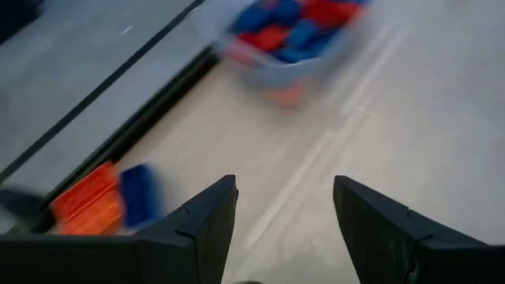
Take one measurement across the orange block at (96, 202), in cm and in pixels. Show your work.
Actual size ≈ 7.3 cm
Endpoints: (56, 219), (119, 193)
Size in the image = √((119 - 56)² + (219 - 193)²) = 68 px
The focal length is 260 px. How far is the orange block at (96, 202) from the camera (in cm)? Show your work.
Distance = focal length × actual size / size in the image = 260 × 7.3 / 68 = 27.9 cm
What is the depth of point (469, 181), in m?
0.24
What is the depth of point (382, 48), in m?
0.32
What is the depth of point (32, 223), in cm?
25.7
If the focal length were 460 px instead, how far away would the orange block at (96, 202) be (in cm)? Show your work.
Distance = focal length × actual size / size in the image = 460 × 7.3 / 68 = 49.4 cm
